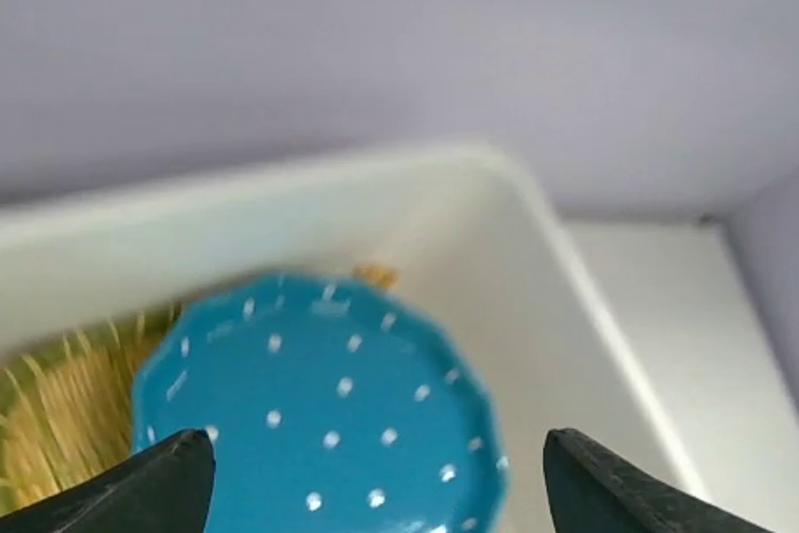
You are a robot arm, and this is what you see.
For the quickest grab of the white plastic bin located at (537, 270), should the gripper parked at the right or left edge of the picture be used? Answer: Right.
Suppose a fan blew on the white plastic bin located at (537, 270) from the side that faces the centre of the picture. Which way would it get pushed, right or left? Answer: Right.
